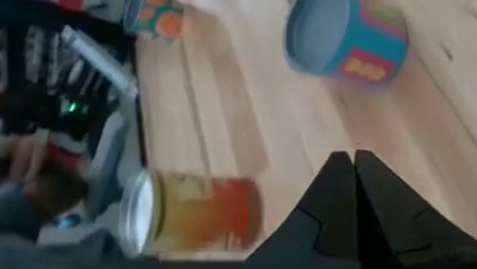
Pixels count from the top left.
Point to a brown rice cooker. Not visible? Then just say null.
null

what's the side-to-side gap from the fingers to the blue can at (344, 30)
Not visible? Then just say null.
Right by 0.015 m.

